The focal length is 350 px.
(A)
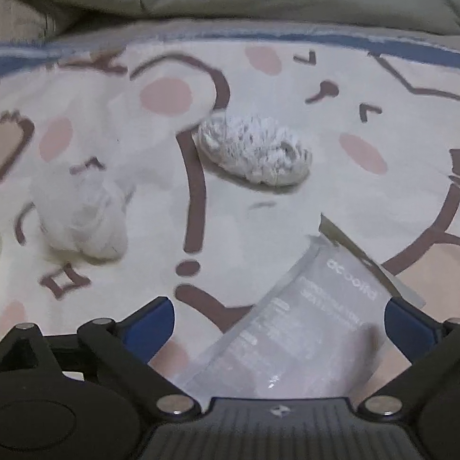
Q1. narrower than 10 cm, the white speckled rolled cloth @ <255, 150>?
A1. yes

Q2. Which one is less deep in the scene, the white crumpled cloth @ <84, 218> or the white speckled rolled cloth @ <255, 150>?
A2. the white crumpled cloth

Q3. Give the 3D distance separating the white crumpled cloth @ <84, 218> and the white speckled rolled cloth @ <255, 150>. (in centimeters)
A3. 11.7 cm

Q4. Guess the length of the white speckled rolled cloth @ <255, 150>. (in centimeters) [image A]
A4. 8.5 cm

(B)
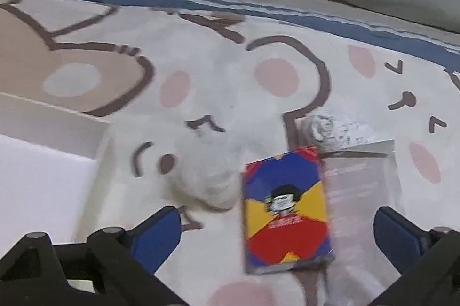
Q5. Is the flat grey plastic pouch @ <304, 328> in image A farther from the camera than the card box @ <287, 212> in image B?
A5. no

